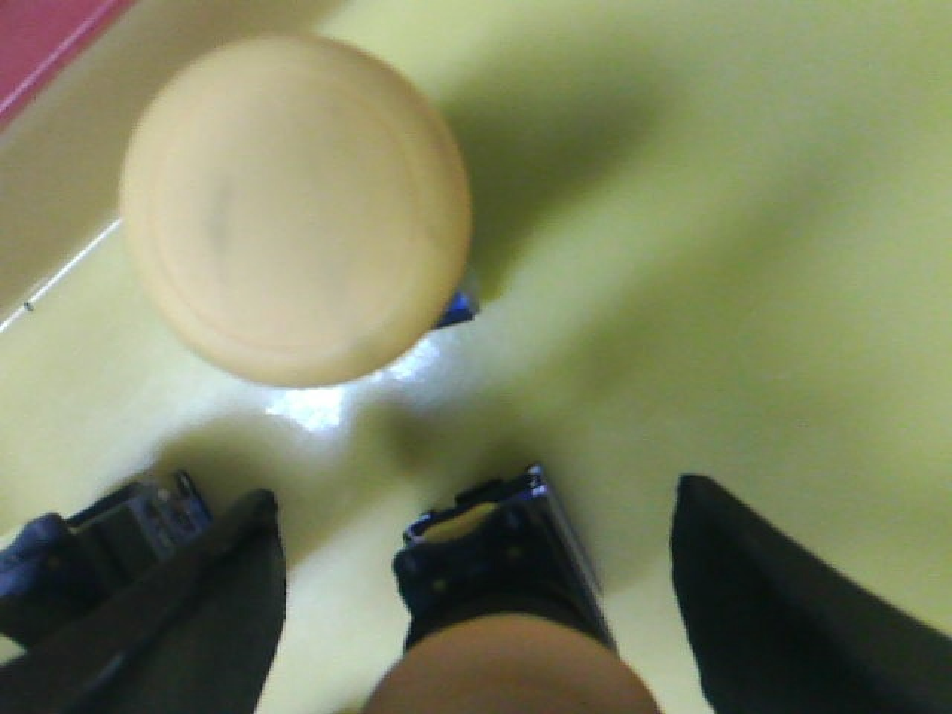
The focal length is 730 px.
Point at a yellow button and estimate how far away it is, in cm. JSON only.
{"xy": [295, 192], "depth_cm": 8.0}
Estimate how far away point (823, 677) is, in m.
0.07
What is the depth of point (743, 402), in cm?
15.1
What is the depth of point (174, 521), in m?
0.15
